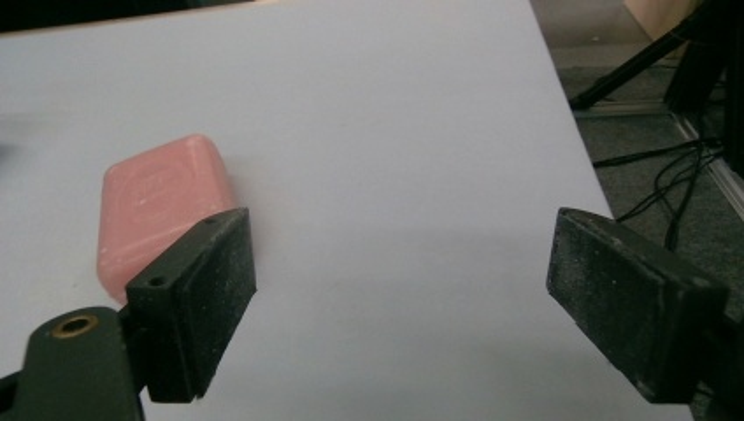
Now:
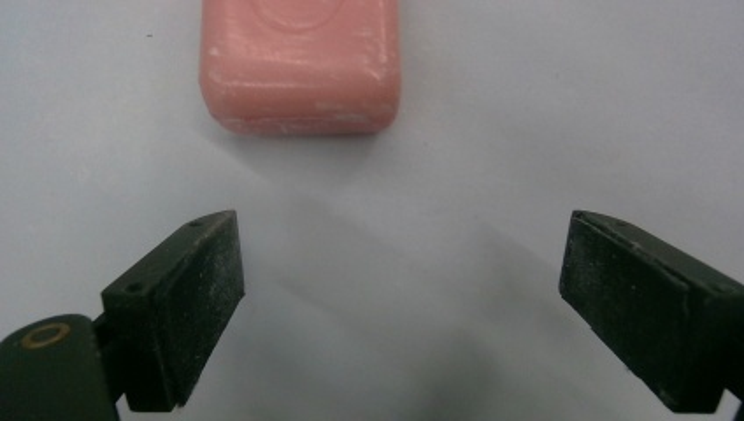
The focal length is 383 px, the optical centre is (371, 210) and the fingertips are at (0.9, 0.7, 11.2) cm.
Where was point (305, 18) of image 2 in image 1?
[160, 211]
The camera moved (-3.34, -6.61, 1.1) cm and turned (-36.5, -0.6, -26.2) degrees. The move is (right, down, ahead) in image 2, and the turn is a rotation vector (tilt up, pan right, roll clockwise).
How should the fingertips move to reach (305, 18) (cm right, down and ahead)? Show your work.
In image 1: (160, 211)
Lens distortion: small
With the camera's turn undone = (160, 211) rotated by (36.5, 0.6, 26.2) degrees = (190, -204)
Shift in y = -204 - 18 = -222 px
Pixels from centre = -204 - 210 = -414 px
Depth = (focal length · move down - pixels from centre · move ahead) / shift = (383 · (-6.61) - (-414) · 1.1) / (-222) = (-2531.63 - (-455.4)) / (-222) = -2076.23 / (-222) = 9.4 cm
Right of the camera = (x - centre x) · depth / focal length = (305 - 371) · 9.4 / 383 = -1.6 cm
Down from the camera = (y - centre y) · depth / focal length = (18 - 210) · 9.4 / 383 = -4.7 cm
Offset = (right, down, depth) - fingertips = (-1.6, -4.7, 9.4) - (0.9, 0.7, 11.2) = (-2.5, -5.4, -1.8) cm
Is that point where the fingertips would close? no
